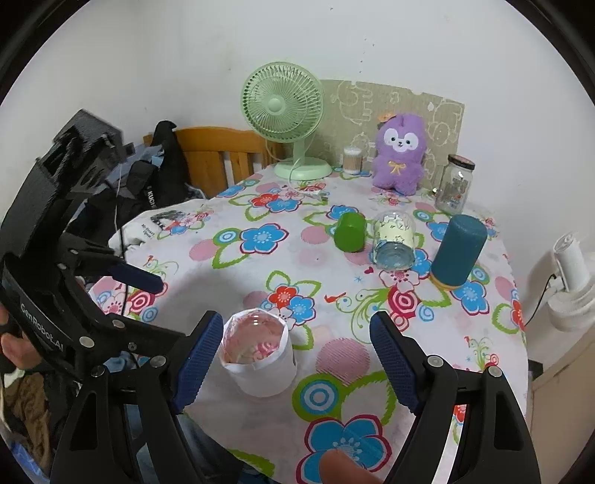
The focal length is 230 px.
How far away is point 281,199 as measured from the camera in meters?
0.516

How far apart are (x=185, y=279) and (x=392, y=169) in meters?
0.522

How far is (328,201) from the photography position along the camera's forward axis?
0.503 metres

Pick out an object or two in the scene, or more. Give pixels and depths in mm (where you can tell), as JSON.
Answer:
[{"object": "patterned clear cup", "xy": [395, 239]}, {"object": "purple plush toy", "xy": [400, 153], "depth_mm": 488}, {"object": "tall teal cup", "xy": [459, 250], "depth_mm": 251}, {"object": "glass jar", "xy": [456, 184]}, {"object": "floral tablecloth", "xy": [335, 357], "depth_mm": 231}, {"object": "fan", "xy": [285, 112], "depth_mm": 460}]

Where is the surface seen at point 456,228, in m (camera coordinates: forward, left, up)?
(0.245, -0.209, 0.034)

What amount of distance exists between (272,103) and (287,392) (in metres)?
0.547

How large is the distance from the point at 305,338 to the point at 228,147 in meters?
0.811

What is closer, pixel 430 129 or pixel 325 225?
pixel 325 225

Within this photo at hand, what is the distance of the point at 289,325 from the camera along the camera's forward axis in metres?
0.266

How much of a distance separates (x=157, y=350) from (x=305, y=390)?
0.519 ft

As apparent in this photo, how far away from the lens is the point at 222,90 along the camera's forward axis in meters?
0.695

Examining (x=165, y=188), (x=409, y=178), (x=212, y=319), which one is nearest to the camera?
(x=212, y=319)

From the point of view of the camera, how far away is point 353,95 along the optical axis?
0.531m

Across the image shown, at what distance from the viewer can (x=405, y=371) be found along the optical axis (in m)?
0.071

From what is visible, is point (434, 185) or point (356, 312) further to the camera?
point (434, 185)

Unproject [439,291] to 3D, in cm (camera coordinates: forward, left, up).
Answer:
(29.2, -21.5, -5.6)

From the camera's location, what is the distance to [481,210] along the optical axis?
49.3cm

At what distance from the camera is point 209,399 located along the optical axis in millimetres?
191
